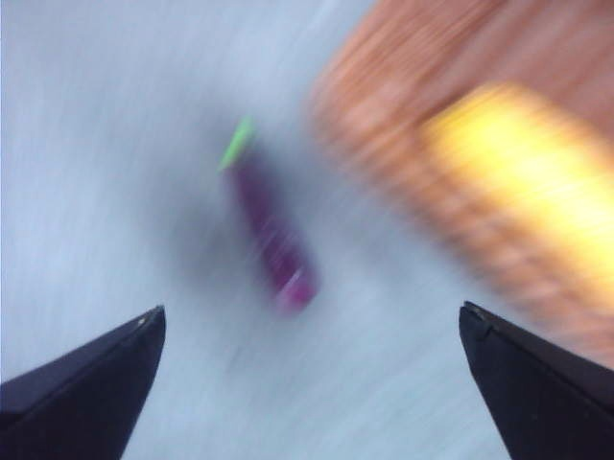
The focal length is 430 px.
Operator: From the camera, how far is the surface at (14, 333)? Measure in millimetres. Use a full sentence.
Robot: From the viewpoint of this photo, the surface at (14, 333) is 343 millimetres away.
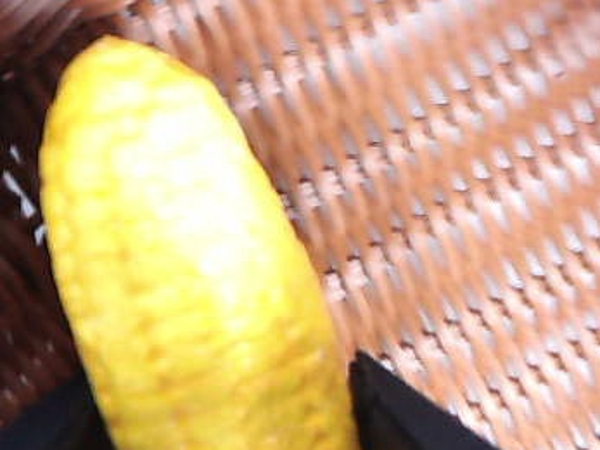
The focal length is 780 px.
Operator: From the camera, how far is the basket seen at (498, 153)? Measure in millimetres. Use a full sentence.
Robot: From the viewpoint of this photo, the basket seen at (498, 153) is 185 millimetres away.
